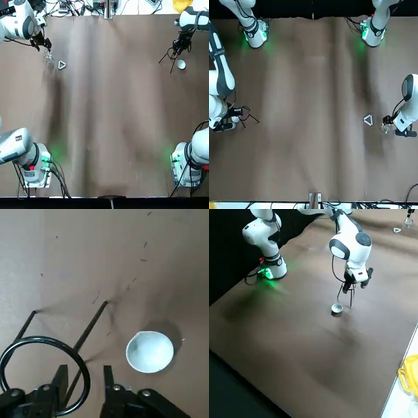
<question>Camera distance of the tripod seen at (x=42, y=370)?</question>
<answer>approx. 28.4 centimetres</answer>
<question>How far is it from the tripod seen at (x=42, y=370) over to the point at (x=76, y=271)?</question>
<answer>approx. 17.7 centimetres</answer>
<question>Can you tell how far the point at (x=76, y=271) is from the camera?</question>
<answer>approx. 23.4 centimetres</answer>
